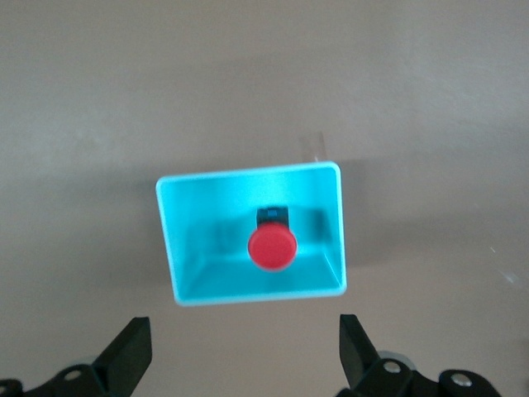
Question: Given the gripper's current pointing direction, how far ahead of the fingertips is the red button? Reply in plain English.
Answer: In the gripper's forward direction, the gap from the tips to the red button measures 9.9 cm.

Question: Does aligning the hand with the red button involve moving right? (yes/no)
Answer: yes

Question: How far is the red button displaced vertically from the end effector's aim, in the end effector frame? Reply in plain English.
Answer: Viewed through the wrist-mounted camera, the red button is displaced vertically from the gripper's boresight by 1.9 cm up.

